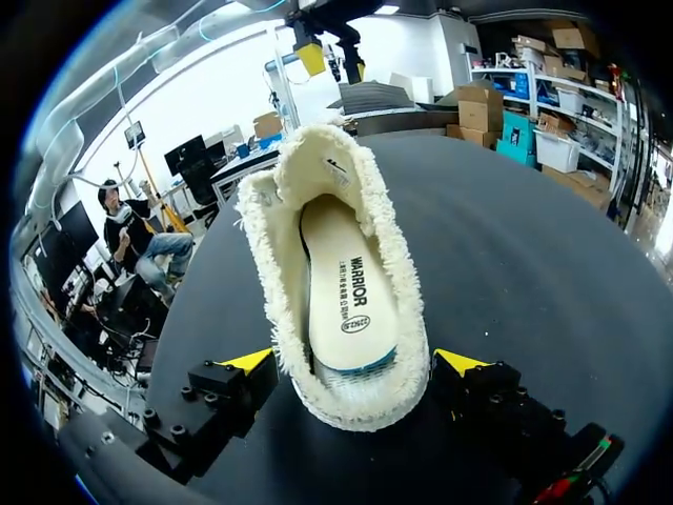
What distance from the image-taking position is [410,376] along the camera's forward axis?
0.254ft

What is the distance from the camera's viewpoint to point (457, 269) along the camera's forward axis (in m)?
0.169

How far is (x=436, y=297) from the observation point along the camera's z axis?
0.505 ft

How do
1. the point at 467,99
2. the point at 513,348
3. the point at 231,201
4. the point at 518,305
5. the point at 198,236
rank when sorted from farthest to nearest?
the point at 198,236 → the point at 467,99 → the point at 231,201 → the point at 518,305 → the point at 513,348

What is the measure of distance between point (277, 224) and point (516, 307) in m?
0.174

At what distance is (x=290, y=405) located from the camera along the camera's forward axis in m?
0.112

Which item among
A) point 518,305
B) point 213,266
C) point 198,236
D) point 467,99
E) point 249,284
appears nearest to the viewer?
point 518,305

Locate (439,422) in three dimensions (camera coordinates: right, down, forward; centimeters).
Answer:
(4.7, 8.2, 9.0)

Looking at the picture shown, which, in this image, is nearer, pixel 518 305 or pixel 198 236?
pixel 518 305

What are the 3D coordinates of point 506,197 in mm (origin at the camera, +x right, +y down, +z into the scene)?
(224, -102, 249)

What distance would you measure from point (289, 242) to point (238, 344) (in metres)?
0.097

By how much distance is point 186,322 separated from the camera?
0.590 feet

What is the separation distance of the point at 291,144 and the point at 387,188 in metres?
0.231

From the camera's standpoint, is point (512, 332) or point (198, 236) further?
point (198, 236)

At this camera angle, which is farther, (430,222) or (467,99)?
(467,99)

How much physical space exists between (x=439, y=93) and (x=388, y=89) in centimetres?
70.8

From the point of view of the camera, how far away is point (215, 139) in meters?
2.323

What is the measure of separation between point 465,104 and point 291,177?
198.9 cm

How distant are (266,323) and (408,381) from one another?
0.126 m

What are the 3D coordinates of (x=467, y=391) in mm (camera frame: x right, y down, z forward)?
(43, 45, 63)

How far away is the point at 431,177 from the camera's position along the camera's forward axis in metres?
0.324

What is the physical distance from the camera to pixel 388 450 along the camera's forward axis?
0.084m

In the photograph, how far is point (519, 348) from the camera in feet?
0.349
